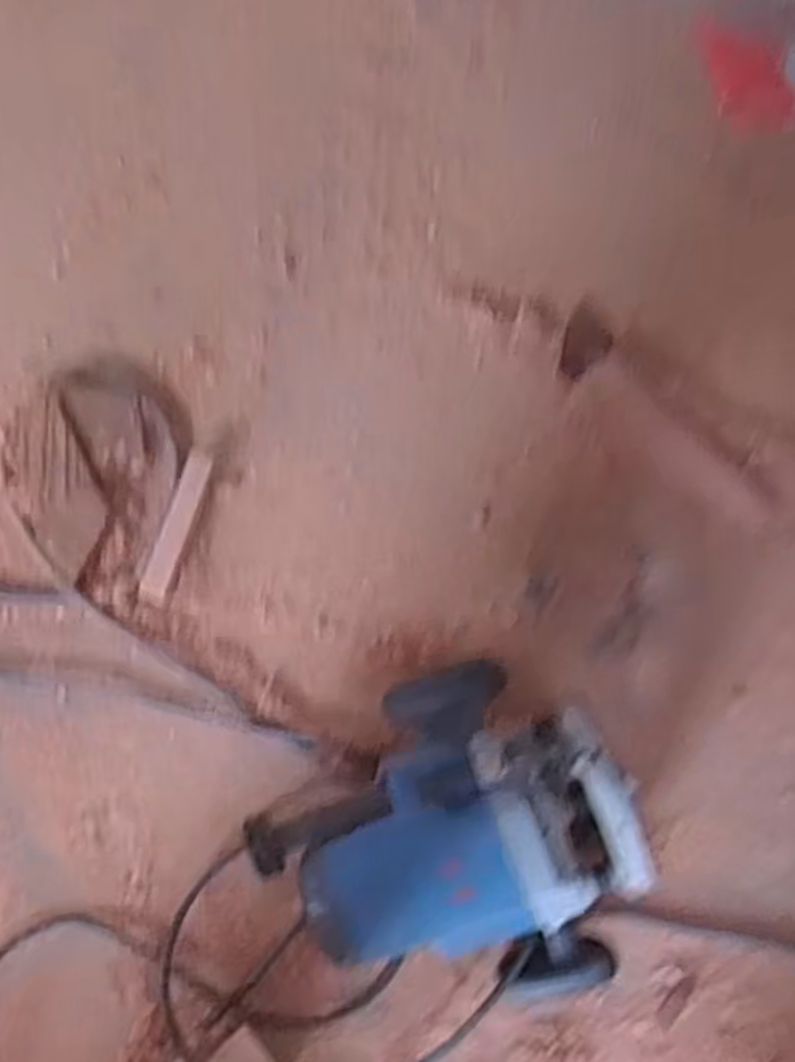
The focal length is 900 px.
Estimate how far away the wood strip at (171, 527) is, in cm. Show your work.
Edges: (206, 452), (147, 604)
Actual span ~ 15.0 cm
Apparent span = sqrt((206 - 147)**2 + (604 - 452)**2) = 163 px
Distance from the camera = focal length * actual span / apparent span = 900 * 15.0 / 163 = 82.8 cm
